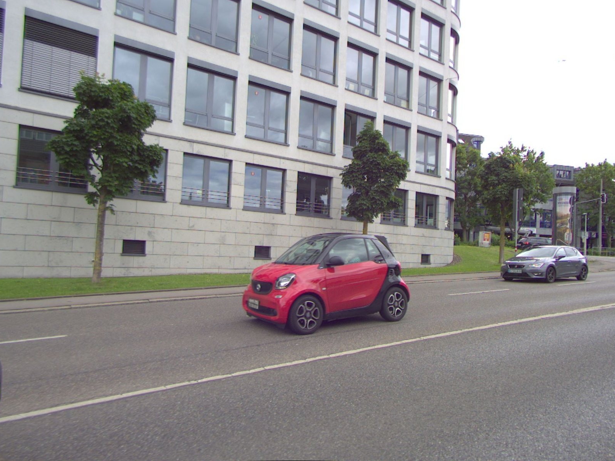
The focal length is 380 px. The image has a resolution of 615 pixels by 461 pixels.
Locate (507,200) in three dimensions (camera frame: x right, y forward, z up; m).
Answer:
(11.74, 22.68, 1.70)

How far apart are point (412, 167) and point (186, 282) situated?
15.4 meters

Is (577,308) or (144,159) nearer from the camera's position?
(577,308)

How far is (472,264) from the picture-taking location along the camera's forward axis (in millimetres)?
20682

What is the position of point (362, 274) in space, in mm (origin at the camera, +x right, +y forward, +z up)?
(916, 6354, -702)

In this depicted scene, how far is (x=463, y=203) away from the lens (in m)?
50.6

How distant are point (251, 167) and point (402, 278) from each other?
13.4 metres

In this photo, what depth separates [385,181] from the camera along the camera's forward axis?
52.7 ft

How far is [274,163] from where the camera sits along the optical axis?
17.5 m

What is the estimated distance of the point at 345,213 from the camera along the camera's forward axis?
17.4 meters

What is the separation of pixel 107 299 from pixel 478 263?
1900 cm

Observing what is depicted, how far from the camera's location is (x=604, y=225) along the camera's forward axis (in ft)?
186

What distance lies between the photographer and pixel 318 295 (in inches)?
243

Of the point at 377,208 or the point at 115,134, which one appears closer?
the point at 115,134

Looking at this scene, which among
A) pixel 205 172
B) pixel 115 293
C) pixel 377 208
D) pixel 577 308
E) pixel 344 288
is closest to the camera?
pixel 344 288

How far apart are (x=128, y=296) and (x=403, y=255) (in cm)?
659

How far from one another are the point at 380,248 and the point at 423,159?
17.5 m

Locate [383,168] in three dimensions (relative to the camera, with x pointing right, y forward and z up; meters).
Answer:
(3.28, 16.50, 2.59)

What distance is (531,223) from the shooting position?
5848cm

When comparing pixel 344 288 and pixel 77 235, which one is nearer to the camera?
pixel 344 288

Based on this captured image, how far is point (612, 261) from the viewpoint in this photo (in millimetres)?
26019

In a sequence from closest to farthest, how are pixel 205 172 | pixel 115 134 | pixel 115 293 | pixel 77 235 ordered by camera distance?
pixel 115 293, pixel 115 134, pixel 77 235, pixel 205 172

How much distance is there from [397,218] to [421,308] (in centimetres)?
1572
